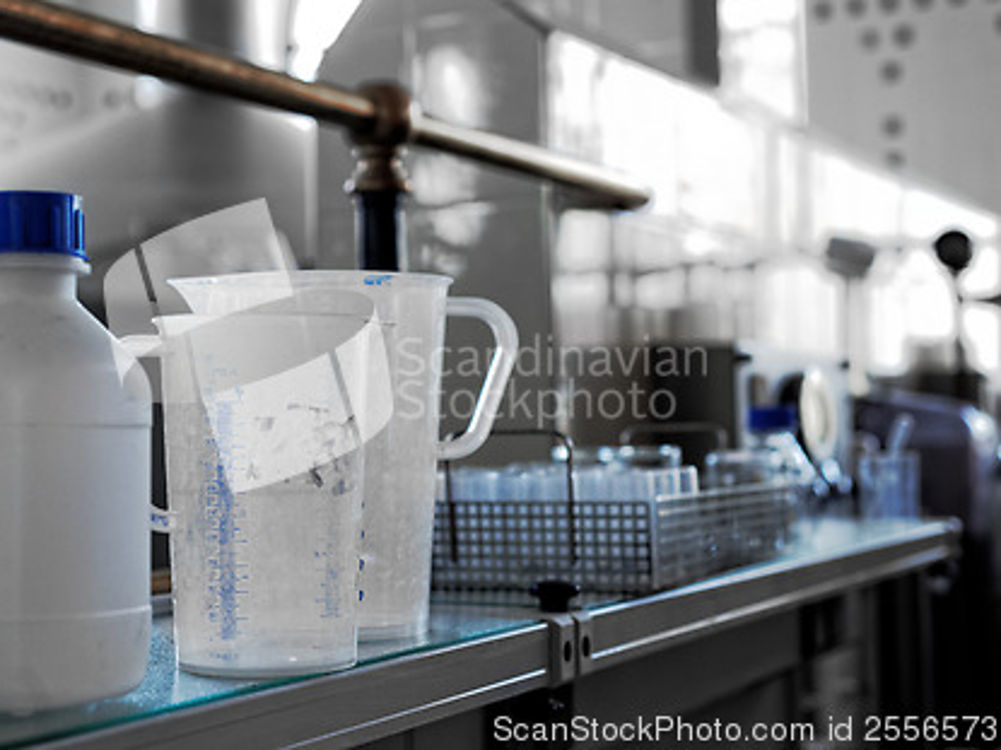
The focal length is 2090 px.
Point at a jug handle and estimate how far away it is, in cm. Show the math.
Pixel: (490, 375)
Edges: (469, 454), (498, 305)
Size in pixels = √((498 - 469)² + (454 - 305)²) = 152 px
Real size ≈ 8.5 cm
Depth = focal length · real size / size in pixels = 2090 · 8.5 / 152 = 116.9 cm
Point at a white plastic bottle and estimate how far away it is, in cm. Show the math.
Pixel: (54, 464)
Edges: (30, 194), (78, 700)
Size in pixels = √((78 - 30)² + (700 - 194)²) = 508 px
Real size ≈ 21.7 cm
Depth = focal length · real size / size in pixels = 2090 · 21.7 / 508 = 89.3 cm
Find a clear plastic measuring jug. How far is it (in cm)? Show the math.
Pixel: (268, 478)
Edges: (259, 676), (278, 300)
Size in pixels = √((278 - 259)² + (676 - 300)²) = 376 px
Real size ≈ 17.5 cm
Depth = focal length · real size / size in pixels = 2090 · 17.5 / 376 = 97.3 cm
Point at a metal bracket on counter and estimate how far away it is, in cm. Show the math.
Pixel: (563, 647)
Edges: (560, 613), (563, 683)
Size in pixels = √((563 - 560)² + (683 - 613)²) = 70 px
Real size ≈ 3.9 cm
Depth = focal length · real size / size in pixels = 2090 · 3.9 / 70 = 116.4 cm
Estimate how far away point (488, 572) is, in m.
1.327
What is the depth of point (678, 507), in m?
1.350
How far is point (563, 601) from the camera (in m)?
1.214
